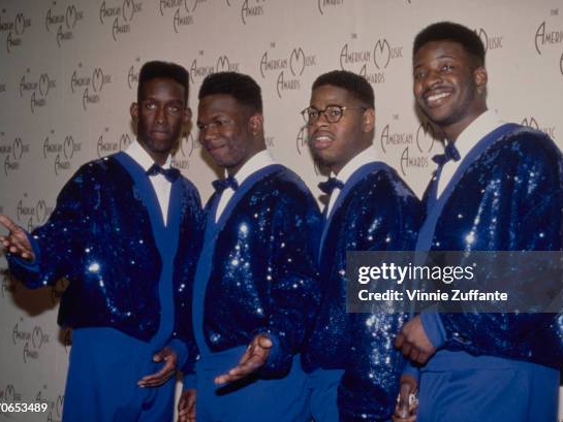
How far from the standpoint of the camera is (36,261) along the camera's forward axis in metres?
2.08

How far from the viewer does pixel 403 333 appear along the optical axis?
168cm

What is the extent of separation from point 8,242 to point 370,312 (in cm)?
108

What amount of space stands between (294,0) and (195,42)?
53 centimetres

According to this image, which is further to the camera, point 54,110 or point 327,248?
point 54,110

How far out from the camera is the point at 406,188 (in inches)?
76.4

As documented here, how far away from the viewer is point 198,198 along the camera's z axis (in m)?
2.48

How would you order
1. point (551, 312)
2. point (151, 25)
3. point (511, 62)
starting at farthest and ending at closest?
point (151, 25)
point (511, 62)
point (551, 312)

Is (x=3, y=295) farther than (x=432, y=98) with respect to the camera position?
Yes

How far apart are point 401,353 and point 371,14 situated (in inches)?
56.7

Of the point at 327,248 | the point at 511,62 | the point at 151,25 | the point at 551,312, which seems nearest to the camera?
the point at 551,312

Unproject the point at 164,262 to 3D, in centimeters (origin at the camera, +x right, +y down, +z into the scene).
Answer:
(-38, 17, 221)

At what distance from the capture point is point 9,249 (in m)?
2.03

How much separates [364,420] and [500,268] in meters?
0.53

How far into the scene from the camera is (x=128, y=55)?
3298 millimetres

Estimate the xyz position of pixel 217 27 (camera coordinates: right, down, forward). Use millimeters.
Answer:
(-287, -825, 3033)

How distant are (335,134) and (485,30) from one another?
0.77 meters

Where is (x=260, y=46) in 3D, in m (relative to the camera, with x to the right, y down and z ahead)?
(-0.09, -0.71, 2.91)

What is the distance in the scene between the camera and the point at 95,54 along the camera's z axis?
3415 millimetres

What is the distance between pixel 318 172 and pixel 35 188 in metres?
1.69

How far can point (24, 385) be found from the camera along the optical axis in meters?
3.59

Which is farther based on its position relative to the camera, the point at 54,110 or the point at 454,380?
the point at 54,110

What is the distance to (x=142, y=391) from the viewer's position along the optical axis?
7.07 feet
